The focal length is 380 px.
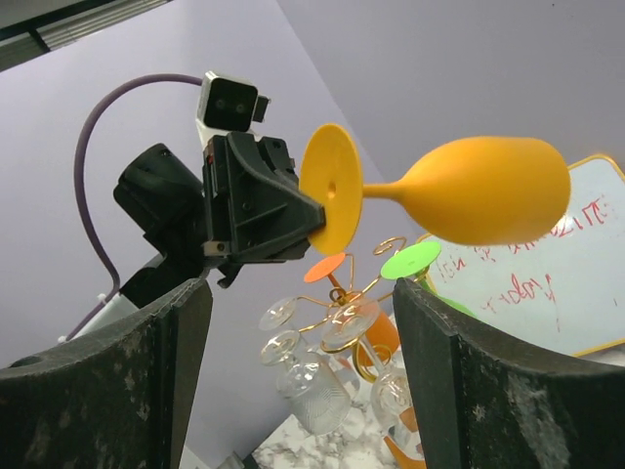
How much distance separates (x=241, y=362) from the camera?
89.6 centimetres

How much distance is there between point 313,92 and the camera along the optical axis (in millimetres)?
1012

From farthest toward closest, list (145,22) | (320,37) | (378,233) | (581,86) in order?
(378,233) → (320,37) → (145,22) → (581,86)

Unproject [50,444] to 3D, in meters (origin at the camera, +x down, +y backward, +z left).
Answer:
(0.034, -0.062, 0.044)

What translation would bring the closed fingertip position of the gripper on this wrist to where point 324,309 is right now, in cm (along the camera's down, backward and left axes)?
(16.6, -84.3, -3.0)

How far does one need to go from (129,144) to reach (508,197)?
31.50 inches

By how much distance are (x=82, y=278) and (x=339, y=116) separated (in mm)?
730

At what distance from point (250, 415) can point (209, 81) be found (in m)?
0.815

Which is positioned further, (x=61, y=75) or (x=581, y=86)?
(x=61, y=75)

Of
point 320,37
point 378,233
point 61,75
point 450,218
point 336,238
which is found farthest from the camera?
point 378,233

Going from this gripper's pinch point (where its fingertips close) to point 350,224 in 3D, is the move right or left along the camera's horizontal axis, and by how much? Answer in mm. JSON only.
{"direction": "right", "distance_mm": 23}

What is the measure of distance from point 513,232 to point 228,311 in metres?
0.740

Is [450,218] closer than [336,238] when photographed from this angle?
No

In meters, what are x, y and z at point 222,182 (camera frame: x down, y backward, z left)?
(-0.041, -0.284, 0.069)

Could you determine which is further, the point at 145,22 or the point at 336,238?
the point at 145,22

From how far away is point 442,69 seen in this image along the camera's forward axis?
0.740 metres

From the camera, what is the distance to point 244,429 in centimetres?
89.4

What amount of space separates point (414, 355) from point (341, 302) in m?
0.372

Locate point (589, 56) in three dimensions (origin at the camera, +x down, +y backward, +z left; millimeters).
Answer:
(-263, -549, -398)

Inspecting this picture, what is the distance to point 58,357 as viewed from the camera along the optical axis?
7.5 centimetres

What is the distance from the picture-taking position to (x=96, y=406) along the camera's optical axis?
73 mm

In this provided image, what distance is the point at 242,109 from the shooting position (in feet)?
1.054

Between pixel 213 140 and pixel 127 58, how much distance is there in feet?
2.276

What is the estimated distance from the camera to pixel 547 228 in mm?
257

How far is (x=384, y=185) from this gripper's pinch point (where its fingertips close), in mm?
107

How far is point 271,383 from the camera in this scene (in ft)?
3.037

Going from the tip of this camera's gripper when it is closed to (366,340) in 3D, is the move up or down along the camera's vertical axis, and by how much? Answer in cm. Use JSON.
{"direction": "down", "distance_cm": 8.6}
